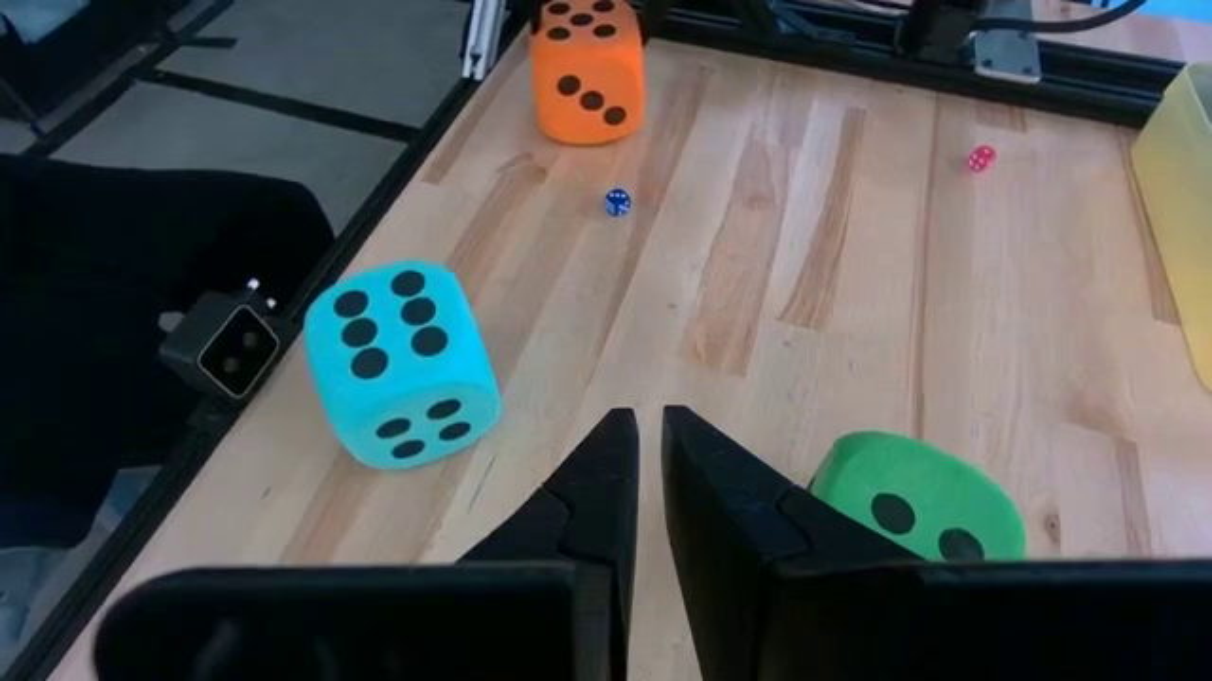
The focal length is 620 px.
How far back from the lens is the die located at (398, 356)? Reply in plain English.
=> The die located at (398, 356) sits 28.6 cm from the camera.
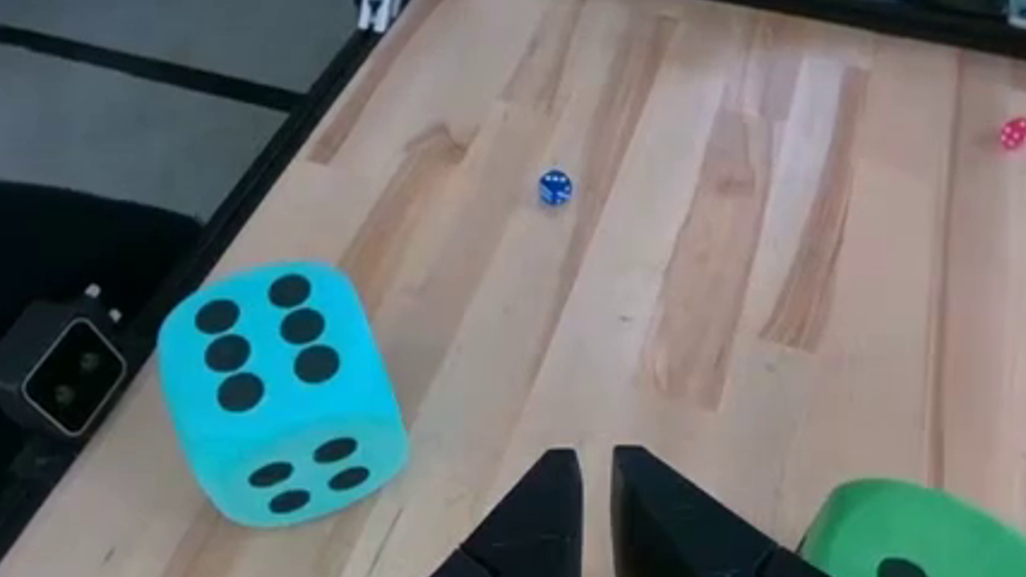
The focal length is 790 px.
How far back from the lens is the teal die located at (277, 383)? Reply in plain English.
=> The teal die located at (277, 383) sits 28.7 cm from the camera.
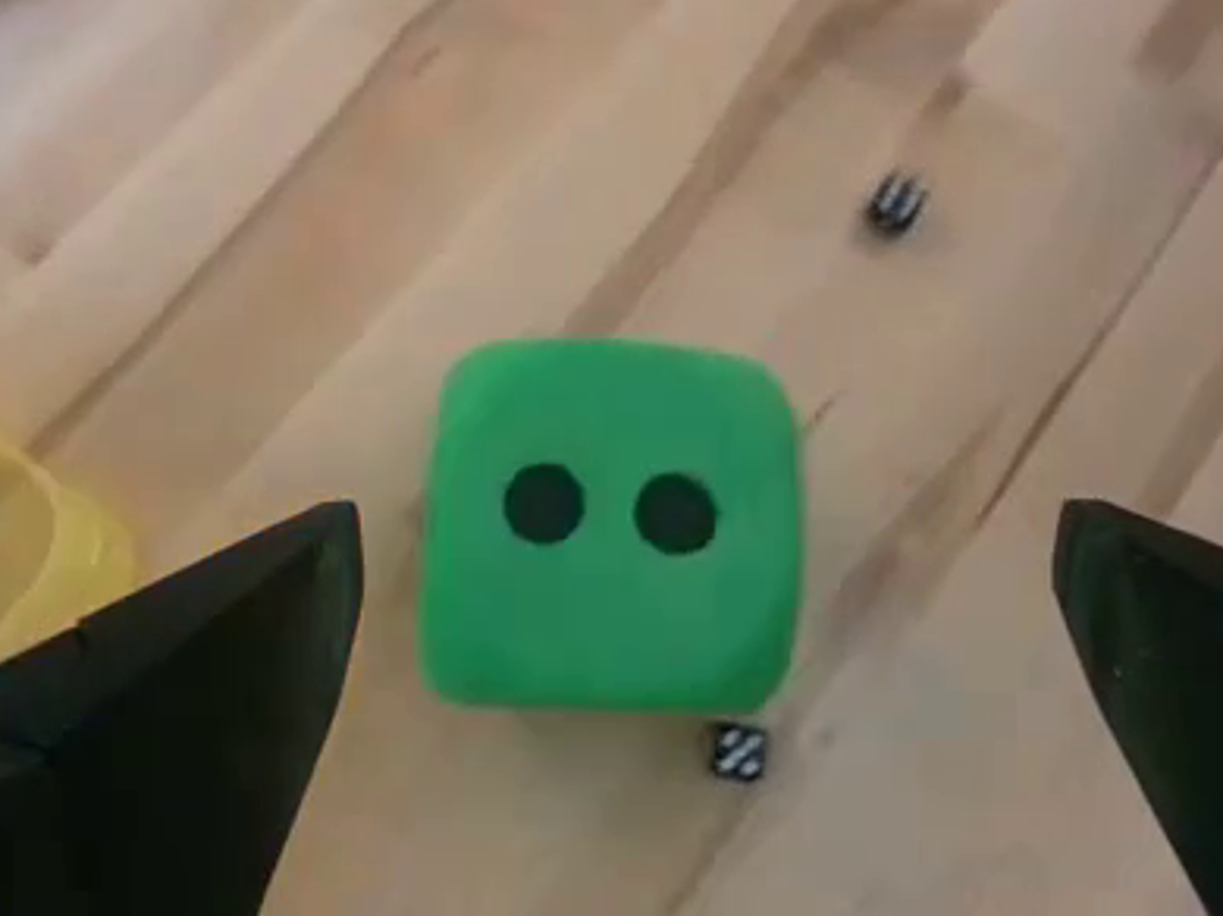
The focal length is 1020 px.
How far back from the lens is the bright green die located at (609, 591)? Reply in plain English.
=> The bright green die located at (609, 591) sits 20.4 cm from the camera.
